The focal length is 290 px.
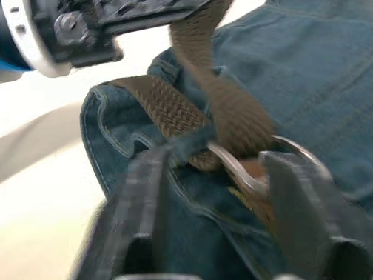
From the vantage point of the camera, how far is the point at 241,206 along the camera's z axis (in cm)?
12.5

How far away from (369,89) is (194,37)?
123 millimetres

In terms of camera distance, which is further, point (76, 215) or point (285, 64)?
point (285, 64)

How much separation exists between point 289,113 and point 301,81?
0.130ft

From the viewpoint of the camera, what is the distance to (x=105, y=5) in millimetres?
161

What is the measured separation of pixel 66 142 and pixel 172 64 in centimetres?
11.3

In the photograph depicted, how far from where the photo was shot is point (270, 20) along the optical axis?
294 millimetres

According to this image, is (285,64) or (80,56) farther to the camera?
(285,64)

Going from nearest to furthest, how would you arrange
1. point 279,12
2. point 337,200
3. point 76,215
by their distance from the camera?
point 337,200 → point 76,215 → point 279,12

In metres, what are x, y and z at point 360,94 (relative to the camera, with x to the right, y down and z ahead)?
(0.117, -0.030, 0.185)

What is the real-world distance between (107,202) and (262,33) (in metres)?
0.258

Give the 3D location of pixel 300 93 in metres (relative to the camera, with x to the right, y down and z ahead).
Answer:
(0.083, -0.034, 0.204)

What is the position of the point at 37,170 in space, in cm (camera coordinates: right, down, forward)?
(-11.6, 2.3, 23.2)

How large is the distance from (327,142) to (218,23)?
96 millimetres

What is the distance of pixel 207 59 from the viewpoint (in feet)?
0.542

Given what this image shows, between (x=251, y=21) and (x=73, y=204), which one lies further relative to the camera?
(x=251, y=21)

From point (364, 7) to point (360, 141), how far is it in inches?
7.17

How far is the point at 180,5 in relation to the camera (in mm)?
163

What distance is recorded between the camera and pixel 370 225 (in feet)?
0.203

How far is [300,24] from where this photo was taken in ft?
0.896

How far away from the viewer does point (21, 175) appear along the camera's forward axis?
0.231 m

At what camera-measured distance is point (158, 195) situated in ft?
0.229

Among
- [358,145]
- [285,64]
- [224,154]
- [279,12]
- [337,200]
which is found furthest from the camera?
[279,12]
